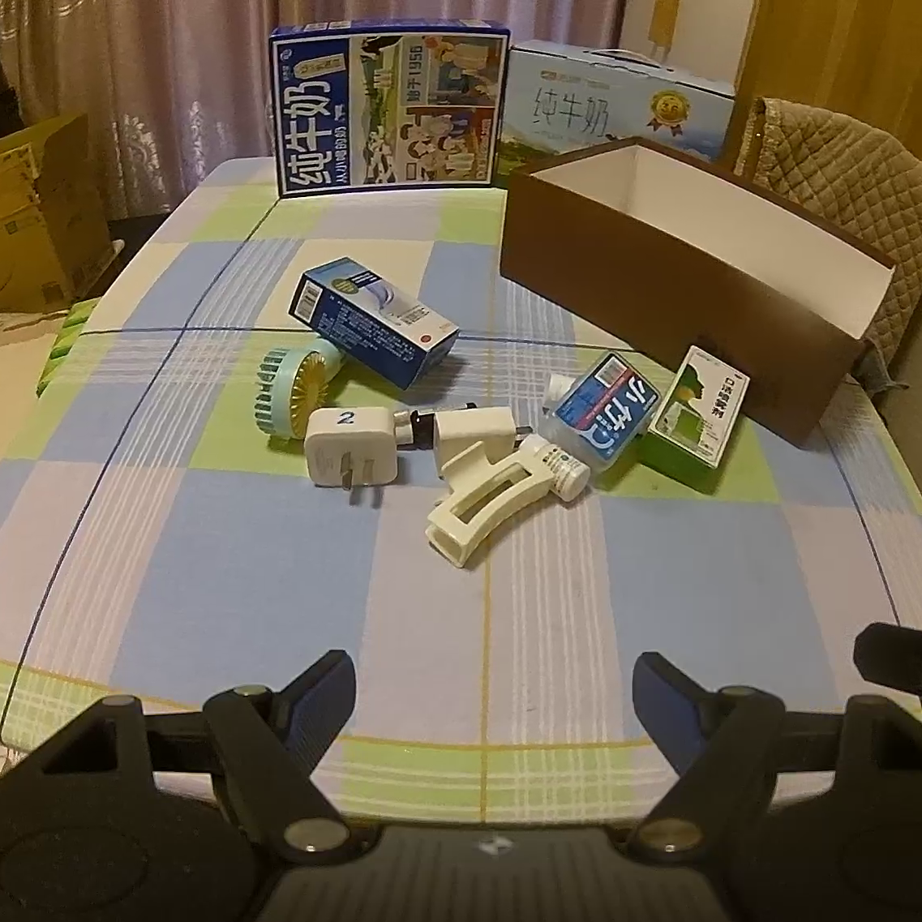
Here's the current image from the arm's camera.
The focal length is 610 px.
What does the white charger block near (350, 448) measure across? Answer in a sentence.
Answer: I'd estimate 6 centimeters.
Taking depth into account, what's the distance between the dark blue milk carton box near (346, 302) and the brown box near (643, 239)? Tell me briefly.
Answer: Best guess: 24 centimeters.
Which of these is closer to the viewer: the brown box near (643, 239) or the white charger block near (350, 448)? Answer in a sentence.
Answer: It looks like the white charger block is nearer.
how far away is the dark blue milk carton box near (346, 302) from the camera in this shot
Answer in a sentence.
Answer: The depth is 41 centimeters.
